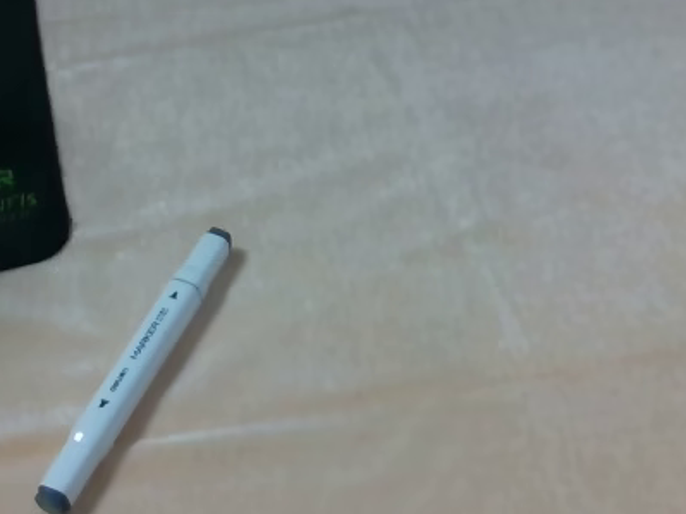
In this image, the depth of the surface at [415, 97] is roughly 552 mm.
From the lens, the surface at [516, 308] is about 458 mm away.
From the camera's viewpoint, the closer of the surface at [408, 244] and the surface at [501, 468] is the surface at [501, 468].
